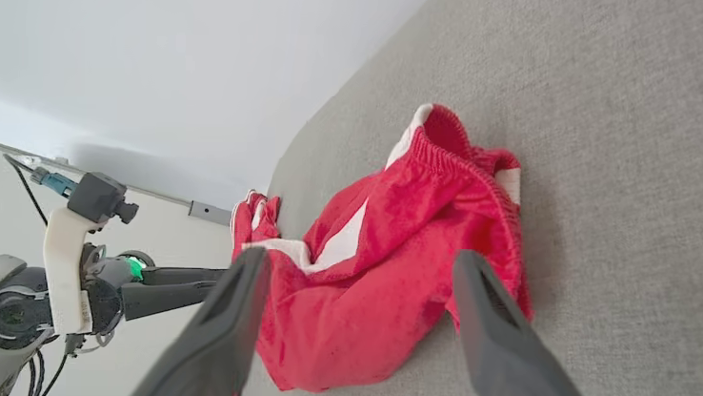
The camera is separated from the point at (619,176) by 179 millimeters.
Of the two, the point at (389,218) and the point at (263,85), the farther is the point at (263,85).
The range from the camera to the point at (496,141) is 248 millimeters.
The depth at the point at (138,122) is 1120 millimeters.
The camera's distance to the point at (71,386) comes out to 940 millimeters.
From the viewpoint of this photo, the point at (210,383) is 76 millimeters away.
Taking depth into account, the point at (619,176) and the point at (389,218) are 107 millimeters apart.
